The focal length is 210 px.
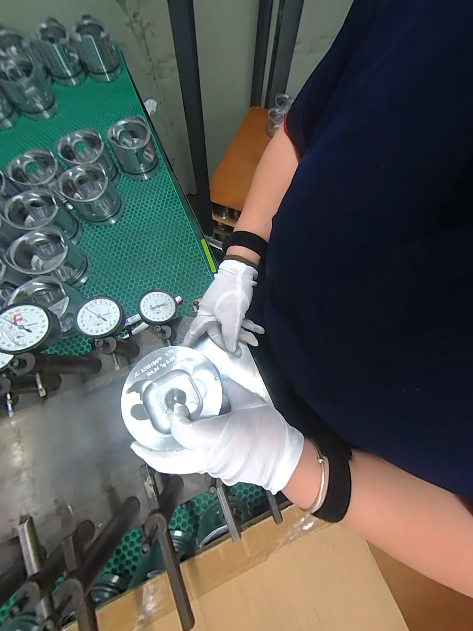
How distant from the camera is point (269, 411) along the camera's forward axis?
0.24 metres

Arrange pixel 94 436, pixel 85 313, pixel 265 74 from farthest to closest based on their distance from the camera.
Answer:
pixel 265 74
pixel 94 436
pixel 85 313

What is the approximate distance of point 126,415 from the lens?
21.7 centimetres

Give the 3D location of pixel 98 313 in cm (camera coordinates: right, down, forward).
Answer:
(-17.6, -0.2, 26.8)

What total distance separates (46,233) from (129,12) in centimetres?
143.1

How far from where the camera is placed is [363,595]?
0.27m

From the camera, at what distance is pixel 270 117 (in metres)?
1.12

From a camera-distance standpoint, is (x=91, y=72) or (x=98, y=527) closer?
(x=98, y=527)

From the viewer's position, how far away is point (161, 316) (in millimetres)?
309

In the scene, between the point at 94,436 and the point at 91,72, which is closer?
the point at 94,436

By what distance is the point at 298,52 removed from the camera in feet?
4.00

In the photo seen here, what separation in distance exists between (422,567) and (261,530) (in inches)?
7.02

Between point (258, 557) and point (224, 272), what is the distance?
38.2 cm

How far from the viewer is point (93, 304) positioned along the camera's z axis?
0.27 m

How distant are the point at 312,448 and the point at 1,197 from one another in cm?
76.1

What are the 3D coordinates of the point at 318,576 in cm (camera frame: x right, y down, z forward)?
(10.9, 34.8, 28.1)

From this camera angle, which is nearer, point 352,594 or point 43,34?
point 352,594

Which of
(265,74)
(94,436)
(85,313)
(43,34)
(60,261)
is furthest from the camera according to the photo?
(265,74)

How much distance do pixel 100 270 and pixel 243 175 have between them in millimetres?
904

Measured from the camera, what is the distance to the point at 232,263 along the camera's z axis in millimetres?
274

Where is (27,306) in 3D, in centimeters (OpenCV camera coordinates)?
(-22.5, -1.0, 22.6)

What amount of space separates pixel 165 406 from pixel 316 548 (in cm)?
28.9

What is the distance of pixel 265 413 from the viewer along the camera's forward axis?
9.21 inches
